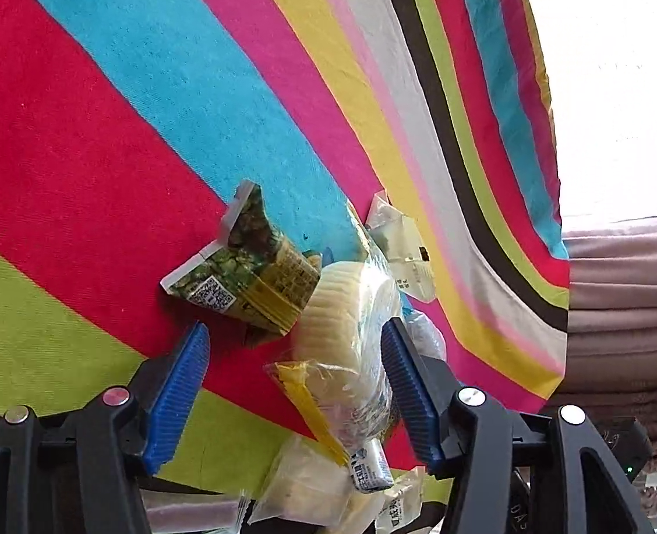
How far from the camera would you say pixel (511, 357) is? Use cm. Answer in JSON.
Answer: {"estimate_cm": 48.5}
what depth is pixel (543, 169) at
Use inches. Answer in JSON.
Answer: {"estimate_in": 20.8}
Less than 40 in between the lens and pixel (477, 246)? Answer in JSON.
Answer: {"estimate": true}
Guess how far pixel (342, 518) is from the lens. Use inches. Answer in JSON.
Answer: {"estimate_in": 7.7}
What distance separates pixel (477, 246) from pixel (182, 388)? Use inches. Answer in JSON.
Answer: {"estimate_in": 18.1}
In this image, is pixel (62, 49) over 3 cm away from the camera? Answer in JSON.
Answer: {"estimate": true}
